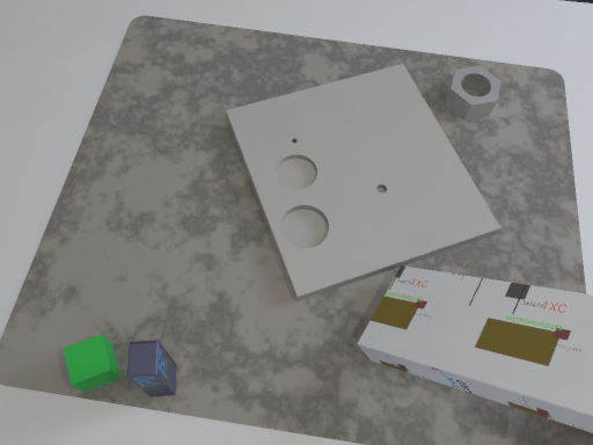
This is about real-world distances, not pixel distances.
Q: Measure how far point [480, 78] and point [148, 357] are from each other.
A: Around 34.4 centimeters.
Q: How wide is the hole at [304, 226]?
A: Around 3.5 centimeters.
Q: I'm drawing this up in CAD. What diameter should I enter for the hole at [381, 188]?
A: Around 0.8 centimeters.
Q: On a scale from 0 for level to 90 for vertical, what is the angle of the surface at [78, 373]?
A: Around 1°.
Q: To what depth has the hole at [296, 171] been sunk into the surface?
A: Around 0.5 centimeters.
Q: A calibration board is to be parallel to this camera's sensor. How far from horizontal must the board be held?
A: Around 27°.
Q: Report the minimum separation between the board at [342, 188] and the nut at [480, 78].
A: Around 1.9 centimeters.
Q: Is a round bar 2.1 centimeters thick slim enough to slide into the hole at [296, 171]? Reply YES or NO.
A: YES.
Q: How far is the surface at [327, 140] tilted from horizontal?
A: Around 0°.
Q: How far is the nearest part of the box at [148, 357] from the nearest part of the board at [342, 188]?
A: Around 9.0 centimeters.
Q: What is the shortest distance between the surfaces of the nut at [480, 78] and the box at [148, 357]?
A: Around 30.0 centimeters.
